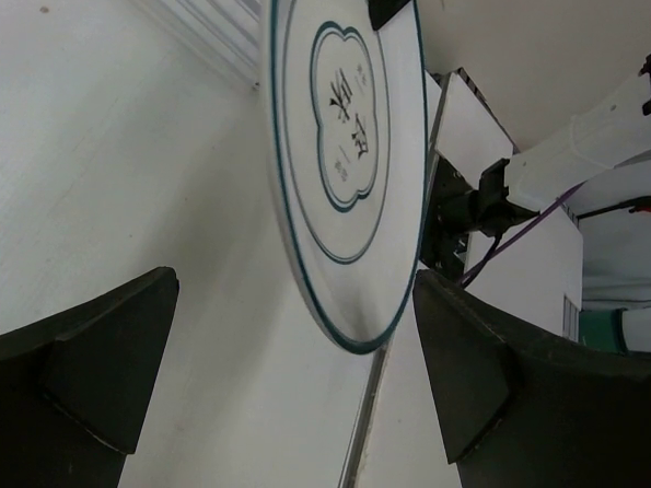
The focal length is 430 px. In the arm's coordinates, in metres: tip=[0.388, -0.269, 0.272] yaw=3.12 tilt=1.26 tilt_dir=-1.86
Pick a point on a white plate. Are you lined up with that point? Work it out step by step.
White plate: at (344, 83)
Going straight down, the gripper lands at: (292, 277)
Offset right in the image ≈ 0.015 m
Offset up in the image ≈ 0.078 m
Image right, in the arm's axes = (cos(yaw), sin(yaw)) = (cos(3.12), sin(3.12)) = (-1.000, 0.022)
Image up, in the arm's axes = (-sin(yaw), cos(yaw)) = (-0.022, -1.000)
Move = offset right * image right + offset up * image up = 0.015 * (-1.000, 0.022) + 0.078 * (-0.022, -1.000) = (-0.017, -0.078) m
Target = tip + move = (0.388, -0.269) + (-0.017, -0.078) = (0.371, -0.347) m
Distance to move = sqrt((-0.017)^2 + (-0.078)^2) = 0.080 m
Lined up (within 0.02 m)? 0.080 >= 0.02, so no
